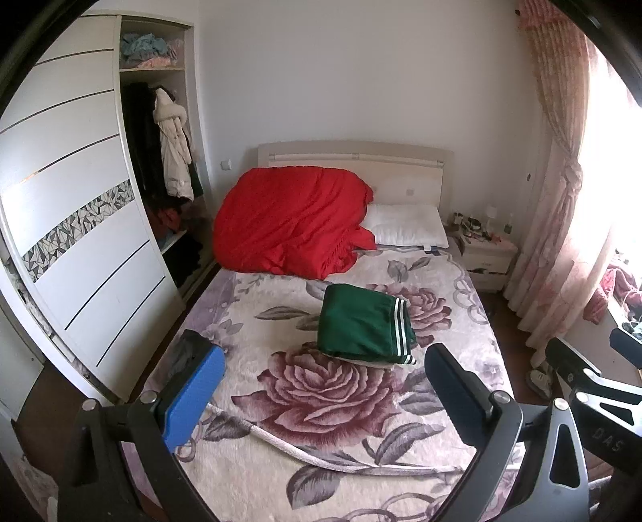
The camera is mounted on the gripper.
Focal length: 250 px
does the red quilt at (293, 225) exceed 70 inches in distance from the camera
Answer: no
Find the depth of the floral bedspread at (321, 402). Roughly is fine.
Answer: 25 inches
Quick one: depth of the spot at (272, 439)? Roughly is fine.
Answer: 21 inches
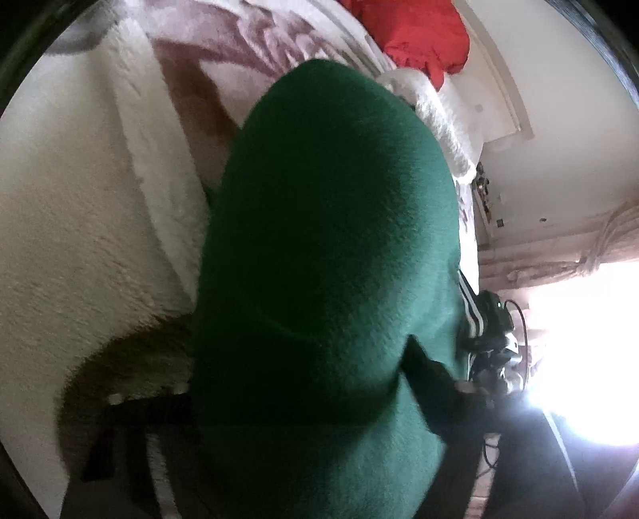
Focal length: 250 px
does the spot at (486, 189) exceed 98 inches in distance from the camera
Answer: no
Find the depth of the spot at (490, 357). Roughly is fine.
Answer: 11 inches
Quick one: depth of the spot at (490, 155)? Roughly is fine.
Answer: 45 inches
